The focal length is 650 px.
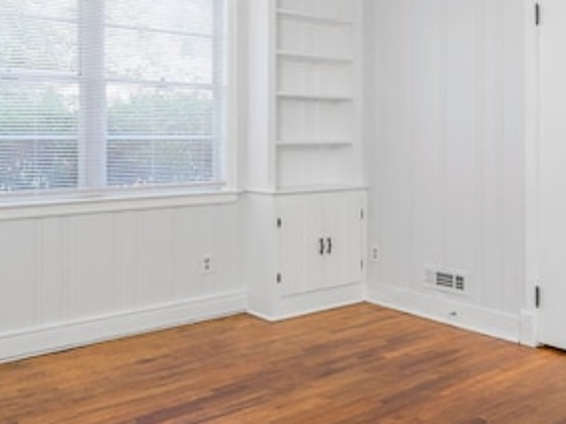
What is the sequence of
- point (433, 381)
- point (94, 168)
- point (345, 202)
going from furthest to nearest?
point (345, 202)
point (94, 168)
point (433, 381)

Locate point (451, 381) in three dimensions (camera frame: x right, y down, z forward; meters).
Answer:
(0.88, 0.87, 3.45)

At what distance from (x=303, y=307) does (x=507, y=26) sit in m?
2.39

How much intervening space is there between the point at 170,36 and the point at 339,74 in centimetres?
145

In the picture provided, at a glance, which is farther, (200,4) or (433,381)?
(200,4)

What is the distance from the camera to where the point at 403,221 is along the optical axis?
4.85 metres

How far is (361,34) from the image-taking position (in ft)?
16.6

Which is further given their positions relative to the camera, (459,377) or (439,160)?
(439,160)

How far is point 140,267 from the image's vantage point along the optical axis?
429 centimetres

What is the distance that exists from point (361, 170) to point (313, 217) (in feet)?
2.12

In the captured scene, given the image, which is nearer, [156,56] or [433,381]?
[433,381]

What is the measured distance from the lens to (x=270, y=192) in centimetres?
458

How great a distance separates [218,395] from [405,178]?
2259mm

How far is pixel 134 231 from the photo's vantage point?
4.25 meters

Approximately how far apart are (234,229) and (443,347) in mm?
1665

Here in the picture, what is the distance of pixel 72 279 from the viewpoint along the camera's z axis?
13.2 feet

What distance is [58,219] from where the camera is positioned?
3.93 meters

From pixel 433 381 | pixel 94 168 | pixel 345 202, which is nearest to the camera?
pixel 433 381

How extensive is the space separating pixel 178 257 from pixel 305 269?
0.93 meters

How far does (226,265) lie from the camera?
4719mm

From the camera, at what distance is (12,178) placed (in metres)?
3.83

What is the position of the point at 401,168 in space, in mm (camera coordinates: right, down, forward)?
(892, -337, 4831)

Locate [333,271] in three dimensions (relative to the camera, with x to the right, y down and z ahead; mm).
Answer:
(386, 435, 4935)
